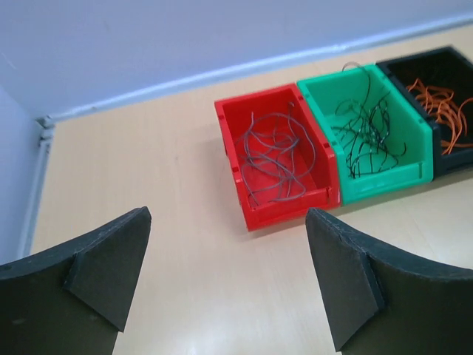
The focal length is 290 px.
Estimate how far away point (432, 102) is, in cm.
44.5
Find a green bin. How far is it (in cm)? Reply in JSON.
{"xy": [385, 180], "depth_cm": 35.4}
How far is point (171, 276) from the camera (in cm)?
35.7
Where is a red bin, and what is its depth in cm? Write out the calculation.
Position in the image: (290, 210)
Endpoints: (230, 167), (326, 140)
Apparent size = √((326 − 230)² + (167 − 140)²) = 100 px
Real size ≈ 12.1 cm
Depth = focal length × real size ÷ apparent size = 290 × 12.1 ÷ 100 = 35.1 cm
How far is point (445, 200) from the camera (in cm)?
37.2
